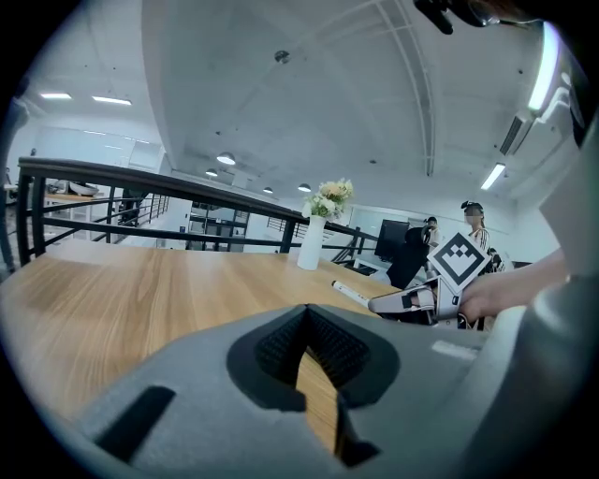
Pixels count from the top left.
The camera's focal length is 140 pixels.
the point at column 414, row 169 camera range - 3633 millimetres
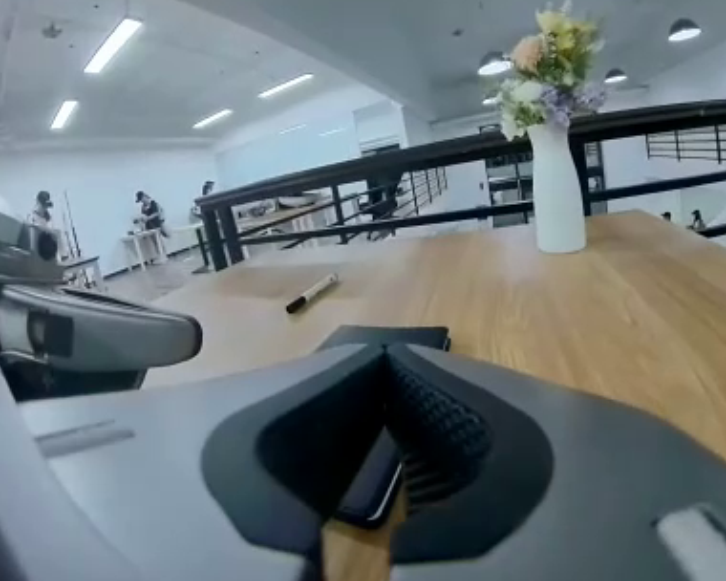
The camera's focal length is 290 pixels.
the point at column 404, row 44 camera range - 3253 millimetres
